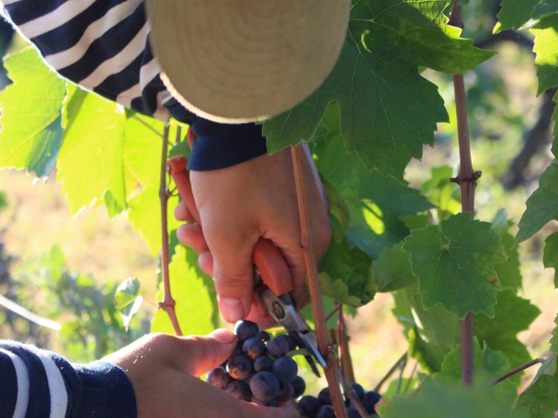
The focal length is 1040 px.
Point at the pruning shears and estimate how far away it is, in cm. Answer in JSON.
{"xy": [262, 272], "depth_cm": 77.5}
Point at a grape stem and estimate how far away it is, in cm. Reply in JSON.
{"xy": [465, 200], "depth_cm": 69.4}
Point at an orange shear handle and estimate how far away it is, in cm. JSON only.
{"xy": [262, 246], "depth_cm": 77.2}
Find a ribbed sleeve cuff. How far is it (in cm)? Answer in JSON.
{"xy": [225, 144], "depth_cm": 74.7}
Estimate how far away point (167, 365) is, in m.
0.679
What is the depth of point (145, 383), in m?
0.659
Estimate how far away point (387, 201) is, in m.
0.819
